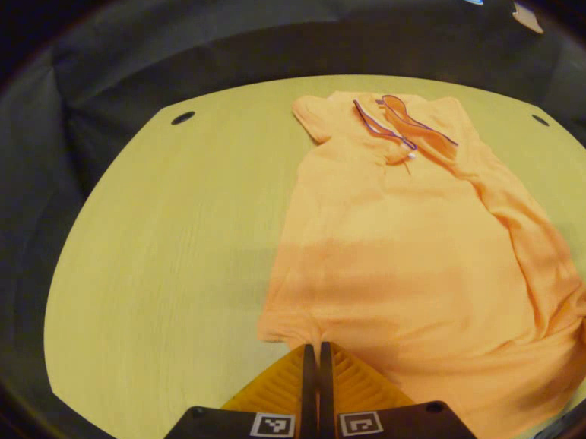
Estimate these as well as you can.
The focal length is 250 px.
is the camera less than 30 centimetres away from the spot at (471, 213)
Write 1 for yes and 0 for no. 1
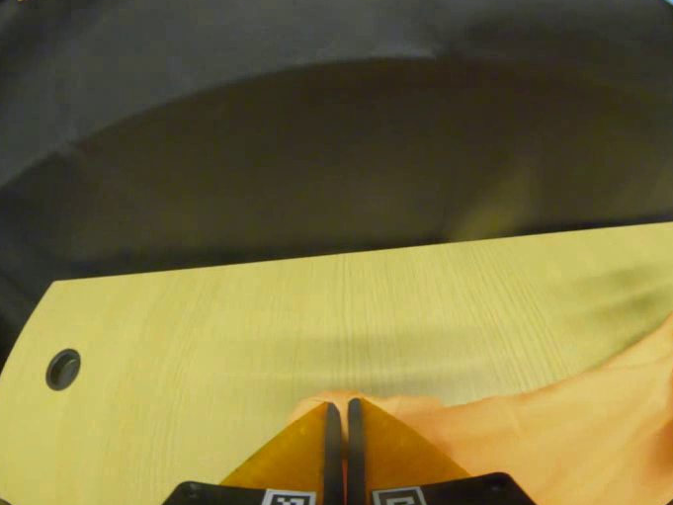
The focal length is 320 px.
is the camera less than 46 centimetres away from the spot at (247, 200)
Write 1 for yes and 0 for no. 1
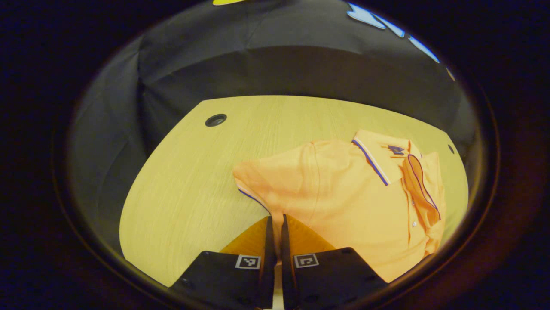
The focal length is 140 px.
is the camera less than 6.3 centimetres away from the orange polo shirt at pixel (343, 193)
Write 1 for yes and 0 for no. 0
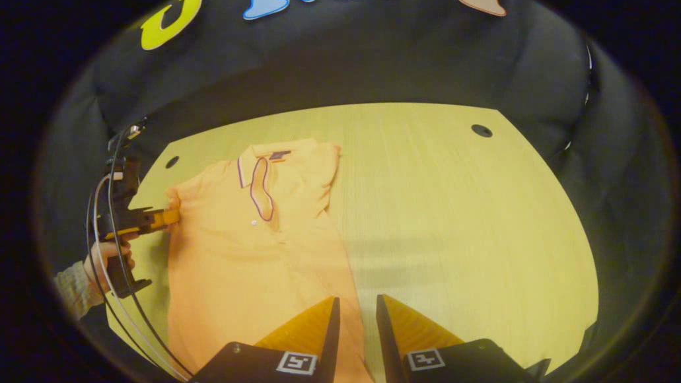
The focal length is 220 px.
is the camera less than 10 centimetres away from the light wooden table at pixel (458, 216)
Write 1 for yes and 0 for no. 0
